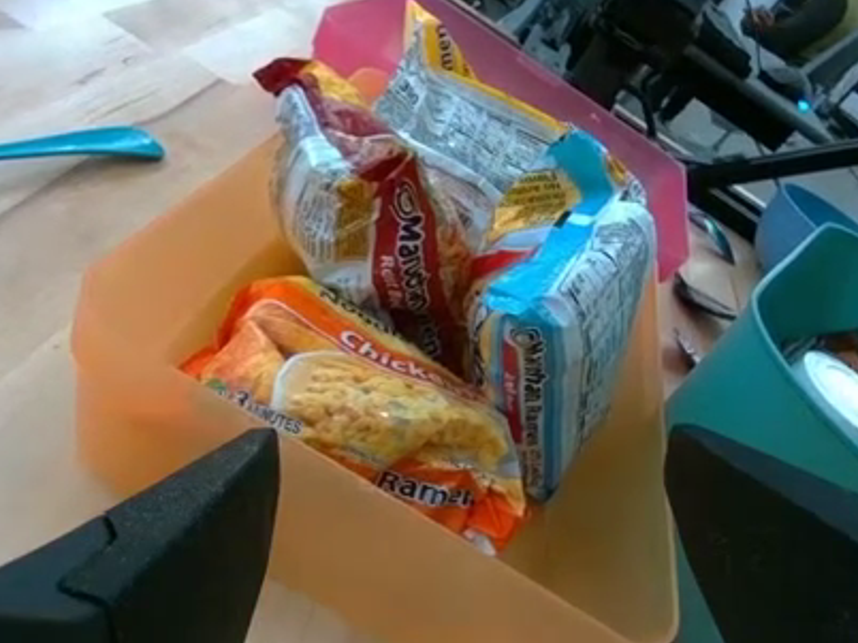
On which side, left or right, of the fingers is the pink bin seen at x=359, y=28?
Left
distance camera the orange bin seen at x=521, y=622
(Unit: meters)
0.189 m
Operator question: how far should I jog the arm left/right and up/down to center on the orange bin seen at x=521, y=622 (meters)?
Right 0.020 m, down 0.084 m
Is the gripper going to be short of the pink bin seen at x=359, y=28 even after moving 0.92 m in the direction it points?
No
